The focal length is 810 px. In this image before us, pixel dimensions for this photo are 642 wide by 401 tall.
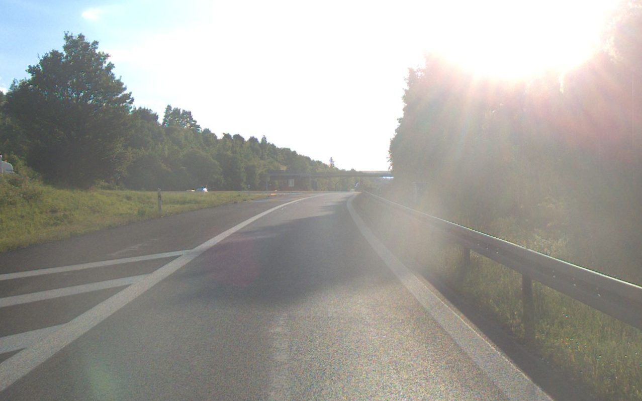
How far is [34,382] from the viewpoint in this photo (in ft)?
19.7

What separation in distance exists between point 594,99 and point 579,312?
16.8 m

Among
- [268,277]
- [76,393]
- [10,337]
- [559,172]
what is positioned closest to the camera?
[76,393]

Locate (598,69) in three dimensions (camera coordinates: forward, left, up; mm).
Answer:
(24066, -8240, 3714)

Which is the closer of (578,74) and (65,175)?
(578,74)

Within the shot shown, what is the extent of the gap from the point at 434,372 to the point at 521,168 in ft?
70.0

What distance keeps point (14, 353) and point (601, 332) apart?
5317 mm

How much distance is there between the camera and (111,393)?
5652 millimetres

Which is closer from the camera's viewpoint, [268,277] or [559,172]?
[268,277]

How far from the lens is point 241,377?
613 centimetres

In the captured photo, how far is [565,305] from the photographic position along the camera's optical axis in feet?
30.9

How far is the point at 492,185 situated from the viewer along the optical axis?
2758 cm

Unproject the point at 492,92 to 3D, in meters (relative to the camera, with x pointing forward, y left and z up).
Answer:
(56.54, -11.97, 7.21)

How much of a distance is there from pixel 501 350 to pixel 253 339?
2.26m

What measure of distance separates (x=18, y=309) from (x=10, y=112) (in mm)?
34861

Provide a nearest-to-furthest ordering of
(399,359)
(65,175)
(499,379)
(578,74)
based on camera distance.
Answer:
(499,379) → (399,359) → (578,74) → (65,175)

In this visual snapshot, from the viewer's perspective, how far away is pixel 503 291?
10319 mm

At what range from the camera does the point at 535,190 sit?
2196 cm

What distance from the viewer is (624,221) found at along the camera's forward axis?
48.4 feet

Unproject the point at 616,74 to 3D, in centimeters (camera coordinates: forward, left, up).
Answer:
(1999, -729, 296)

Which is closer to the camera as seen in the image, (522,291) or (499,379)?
(499,379)

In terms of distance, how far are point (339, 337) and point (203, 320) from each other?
5.24ft

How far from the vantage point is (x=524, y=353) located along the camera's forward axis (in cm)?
723
